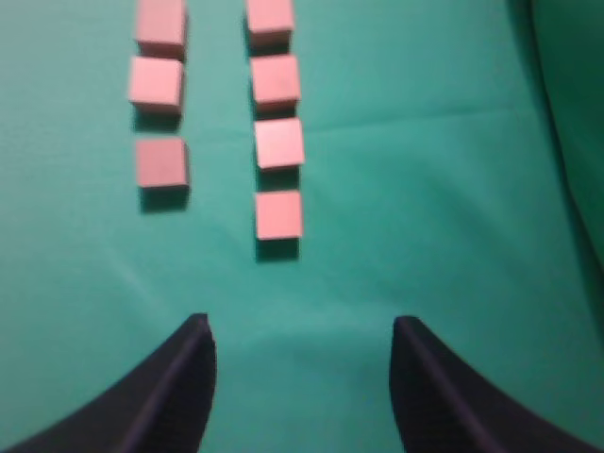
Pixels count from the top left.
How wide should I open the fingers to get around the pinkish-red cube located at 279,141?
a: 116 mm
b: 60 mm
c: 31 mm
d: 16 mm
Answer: c
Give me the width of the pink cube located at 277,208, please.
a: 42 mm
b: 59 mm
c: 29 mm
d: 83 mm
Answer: c
